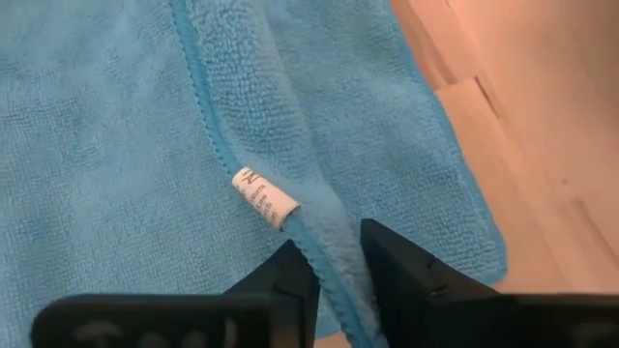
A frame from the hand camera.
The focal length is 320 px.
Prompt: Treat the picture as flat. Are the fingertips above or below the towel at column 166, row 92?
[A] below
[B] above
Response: [A] below

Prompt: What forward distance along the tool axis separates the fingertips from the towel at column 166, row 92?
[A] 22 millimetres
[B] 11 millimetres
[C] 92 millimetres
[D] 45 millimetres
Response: [D] 45 millimetres

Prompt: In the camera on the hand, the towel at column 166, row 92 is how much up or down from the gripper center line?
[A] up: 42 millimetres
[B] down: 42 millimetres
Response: [A] up: 42 millimetres

